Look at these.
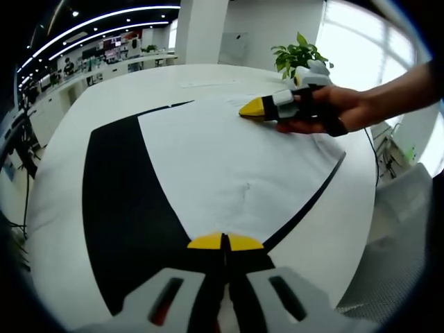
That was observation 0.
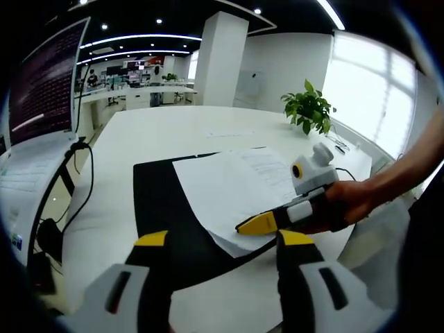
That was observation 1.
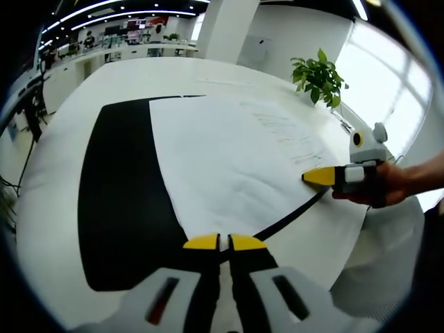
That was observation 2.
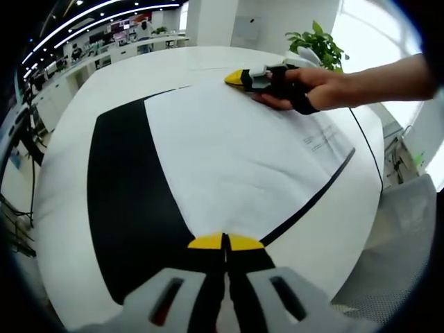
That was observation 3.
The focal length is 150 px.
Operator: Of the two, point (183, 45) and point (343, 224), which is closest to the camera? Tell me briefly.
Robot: point (343, 224)
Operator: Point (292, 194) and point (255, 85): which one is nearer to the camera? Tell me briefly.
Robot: Point (292, 194), it seems.
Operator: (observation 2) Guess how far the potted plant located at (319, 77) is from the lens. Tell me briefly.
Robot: Estimated at 60.1 centimetres.
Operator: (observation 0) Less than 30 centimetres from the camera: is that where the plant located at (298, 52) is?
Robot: nope
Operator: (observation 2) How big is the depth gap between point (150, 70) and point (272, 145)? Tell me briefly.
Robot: Around 19.3 centimetres deeper.
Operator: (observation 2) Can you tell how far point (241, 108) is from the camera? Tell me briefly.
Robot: I'd estimate 31.0 centimetres.
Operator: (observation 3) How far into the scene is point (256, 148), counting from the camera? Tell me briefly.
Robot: Roughly 18.3 centimetres from the viewpoint.
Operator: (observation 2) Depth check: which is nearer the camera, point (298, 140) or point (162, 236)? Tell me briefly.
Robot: Point (162, 236), by the look of it.
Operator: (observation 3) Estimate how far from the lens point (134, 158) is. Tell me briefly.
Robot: Point (134, 158) sits about 15.9 centimetres away.
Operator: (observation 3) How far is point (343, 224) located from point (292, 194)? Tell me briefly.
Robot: Somewhere around 9.7 centimetres.
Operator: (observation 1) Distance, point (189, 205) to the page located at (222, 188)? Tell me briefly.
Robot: Around 8.7 centimetres.
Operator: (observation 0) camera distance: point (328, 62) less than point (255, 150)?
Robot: nope
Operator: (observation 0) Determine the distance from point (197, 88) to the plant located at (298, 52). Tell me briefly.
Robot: It comes to 72.7 centimetres.
